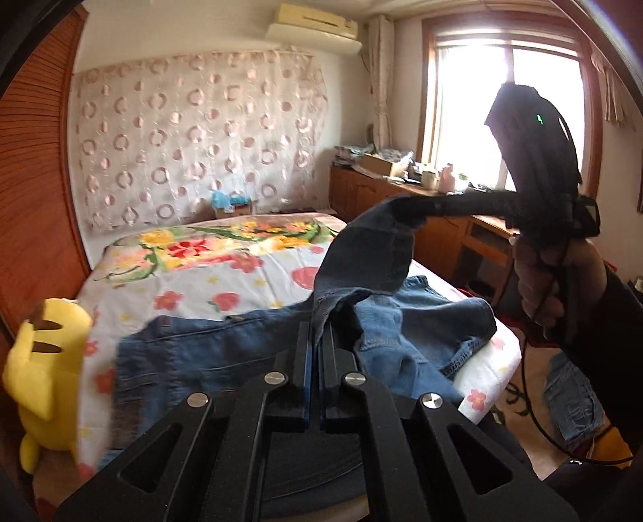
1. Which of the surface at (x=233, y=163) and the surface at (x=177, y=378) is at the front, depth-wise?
the surface at (x=177, y=378)
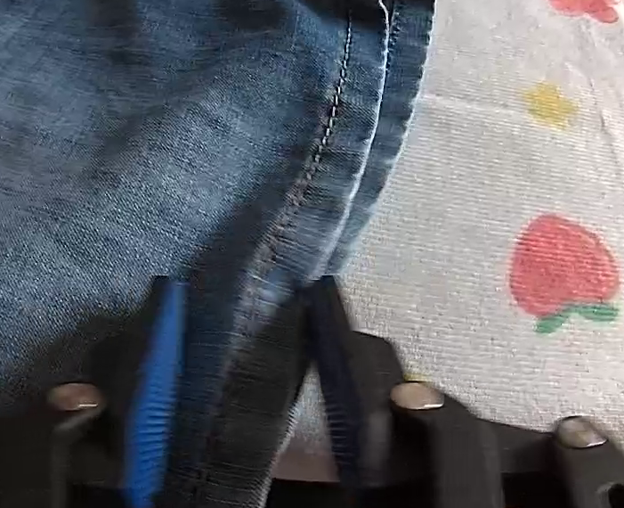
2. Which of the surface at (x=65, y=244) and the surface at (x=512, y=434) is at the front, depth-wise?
the surface at (x=512, y=434)
